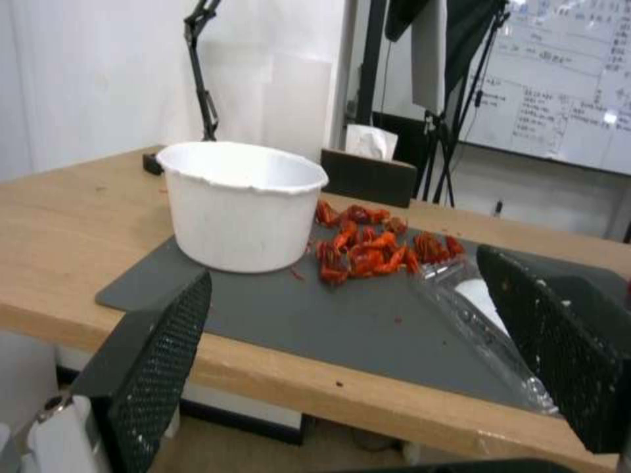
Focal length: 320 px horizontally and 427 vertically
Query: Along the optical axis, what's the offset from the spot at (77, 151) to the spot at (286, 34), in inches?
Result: -6.0 in
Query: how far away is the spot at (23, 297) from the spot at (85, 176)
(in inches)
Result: 14.7 in
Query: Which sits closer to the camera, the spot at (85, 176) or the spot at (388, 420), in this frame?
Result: the spot at (388, 420)
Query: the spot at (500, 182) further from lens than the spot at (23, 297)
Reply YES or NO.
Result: YES
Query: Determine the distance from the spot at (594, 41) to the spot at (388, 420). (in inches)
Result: 116.2 in
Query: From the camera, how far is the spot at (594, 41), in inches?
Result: 86.1 in
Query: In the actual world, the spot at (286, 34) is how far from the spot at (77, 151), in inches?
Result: 27.2 in
